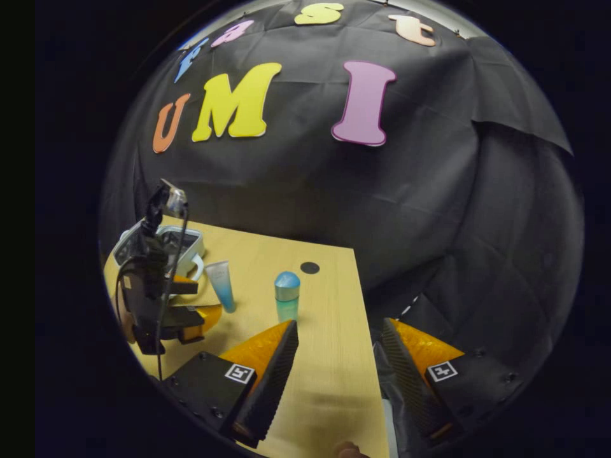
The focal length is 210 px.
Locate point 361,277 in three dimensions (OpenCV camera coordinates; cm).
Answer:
(20.8, 21.0, 71.5)

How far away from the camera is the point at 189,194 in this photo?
695mm

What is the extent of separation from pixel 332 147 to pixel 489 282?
0.691 meters

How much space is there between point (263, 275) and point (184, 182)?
54.0 cm

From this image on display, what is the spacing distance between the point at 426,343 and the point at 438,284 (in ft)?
2.464

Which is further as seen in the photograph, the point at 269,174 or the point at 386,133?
the point at 269,174

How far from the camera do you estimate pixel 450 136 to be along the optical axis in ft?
1.499

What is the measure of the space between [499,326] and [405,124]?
78.7 centimetres

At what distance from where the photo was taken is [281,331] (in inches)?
4.93

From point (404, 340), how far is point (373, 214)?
21.56 inches

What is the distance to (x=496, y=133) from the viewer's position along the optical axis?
14.17 inches

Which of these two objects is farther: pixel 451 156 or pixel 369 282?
pixel 369 282

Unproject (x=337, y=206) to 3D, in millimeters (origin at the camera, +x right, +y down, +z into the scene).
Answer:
(97, -79, 608)

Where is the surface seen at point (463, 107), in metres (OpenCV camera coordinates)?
(0.500, -0.488, 0.396)

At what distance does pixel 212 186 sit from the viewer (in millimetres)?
653

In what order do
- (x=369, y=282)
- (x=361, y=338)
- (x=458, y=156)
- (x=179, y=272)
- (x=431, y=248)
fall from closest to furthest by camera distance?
1. (x=361, y=338)
2. (x=179, y=272)
3. (x=458, y=156)
4. (x=431, y=248)
5. (x=369, y=282)

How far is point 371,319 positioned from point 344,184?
0.717 meters

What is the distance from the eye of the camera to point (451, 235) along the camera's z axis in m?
0.593

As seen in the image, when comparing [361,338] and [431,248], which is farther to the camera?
[431,248]

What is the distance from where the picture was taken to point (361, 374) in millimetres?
253

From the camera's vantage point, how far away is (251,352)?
0.309ft

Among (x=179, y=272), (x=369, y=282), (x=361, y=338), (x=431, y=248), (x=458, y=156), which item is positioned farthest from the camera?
(x=369, y=282)

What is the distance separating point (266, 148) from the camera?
1.831ft
